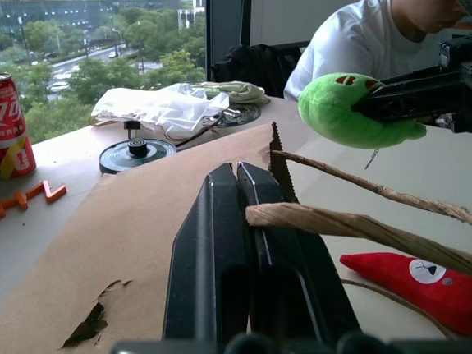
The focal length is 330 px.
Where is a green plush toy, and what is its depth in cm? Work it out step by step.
Location: (327, 101)
Endpoints: (319, 78), (387, 146)
Size in pixels = √((387 - 319)² + (146 - 78)²) = 96 px
Actual size ≈ 7.3 cm
Distance = focal length · actual size / size in pixels = 330 · 7.3 / 96 = 25.1 cm
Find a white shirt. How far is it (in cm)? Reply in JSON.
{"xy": [359, 39], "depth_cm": 83.4}
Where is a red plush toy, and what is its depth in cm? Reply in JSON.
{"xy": [436, 288], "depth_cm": 24.0}
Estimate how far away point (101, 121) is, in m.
0.634
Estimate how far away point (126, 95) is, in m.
0.669
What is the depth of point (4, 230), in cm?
36.6
